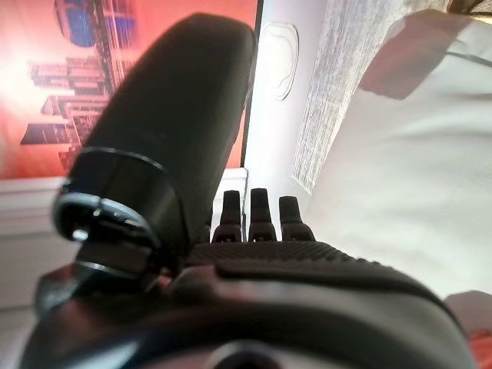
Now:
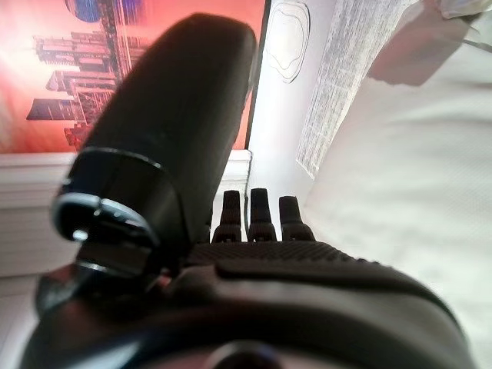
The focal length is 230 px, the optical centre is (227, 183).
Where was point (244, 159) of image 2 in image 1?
[240, 177]
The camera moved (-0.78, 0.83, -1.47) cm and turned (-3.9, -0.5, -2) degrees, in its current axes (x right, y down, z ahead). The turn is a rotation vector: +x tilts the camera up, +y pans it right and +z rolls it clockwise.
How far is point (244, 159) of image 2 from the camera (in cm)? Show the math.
In image 1: (240, 177)
Lens distortion: small
Corrected for the turn = (240, 177) rotated by (3.9, 0.5, 2) degrees = (243, 162)
Disparity in y = 162 - 159 = 3 px, too small to triangulate
Depth by eye: about 288.2 cm
